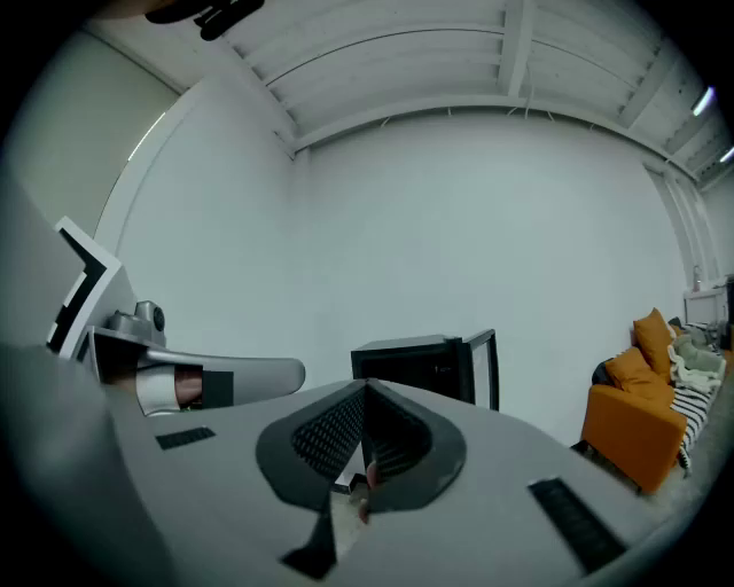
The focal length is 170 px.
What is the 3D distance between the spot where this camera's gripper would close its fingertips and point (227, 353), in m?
0.878

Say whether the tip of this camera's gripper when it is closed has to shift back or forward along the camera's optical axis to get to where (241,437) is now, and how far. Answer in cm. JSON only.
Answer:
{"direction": "back", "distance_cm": 6.5}

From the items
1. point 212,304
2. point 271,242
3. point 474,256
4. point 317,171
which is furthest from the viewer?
point 317,171

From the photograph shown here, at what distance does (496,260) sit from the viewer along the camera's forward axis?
802 mm

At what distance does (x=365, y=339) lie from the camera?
954mm

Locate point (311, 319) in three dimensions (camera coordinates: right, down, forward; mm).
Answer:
(-356, 157, 1064)

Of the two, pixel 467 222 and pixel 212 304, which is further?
pixel 467 222

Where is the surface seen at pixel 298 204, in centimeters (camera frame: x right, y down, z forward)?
(-53.1, -69.8, 120.1)

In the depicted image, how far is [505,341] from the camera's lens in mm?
740

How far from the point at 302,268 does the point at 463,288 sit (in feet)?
3.285

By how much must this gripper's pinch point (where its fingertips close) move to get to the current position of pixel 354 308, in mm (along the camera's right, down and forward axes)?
(-65, 30, 887)

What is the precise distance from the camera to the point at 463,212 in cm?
88.0

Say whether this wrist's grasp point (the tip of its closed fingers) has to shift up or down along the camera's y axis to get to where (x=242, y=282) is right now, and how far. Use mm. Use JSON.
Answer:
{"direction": "up", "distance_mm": 117}

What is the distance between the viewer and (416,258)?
3.046 feet

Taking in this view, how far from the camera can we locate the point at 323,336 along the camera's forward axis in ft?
3.365

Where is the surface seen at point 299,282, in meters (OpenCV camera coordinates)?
(-0.455, -0.082, 1.121)

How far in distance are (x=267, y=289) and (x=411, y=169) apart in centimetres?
121.3

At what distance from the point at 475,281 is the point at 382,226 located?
24.32 inches

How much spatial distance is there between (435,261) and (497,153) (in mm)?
994

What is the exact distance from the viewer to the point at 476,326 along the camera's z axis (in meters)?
0.797

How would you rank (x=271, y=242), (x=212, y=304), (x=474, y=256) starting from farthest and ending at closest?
(x=271, y=242) > (x=474, y=256) > (x=212, y=304)

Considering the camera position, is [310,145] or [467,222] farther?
[310,145]

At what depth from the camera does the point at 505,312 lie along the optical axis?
759 millimetres

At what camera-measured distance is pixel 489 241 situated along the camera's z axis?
2.699 feet

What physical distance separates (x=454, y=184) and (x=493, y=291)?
0.702 metres

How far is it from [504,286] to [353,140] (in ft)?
5.199

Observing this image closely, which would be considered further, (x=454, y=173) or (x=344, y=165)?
(x=344, y=165)
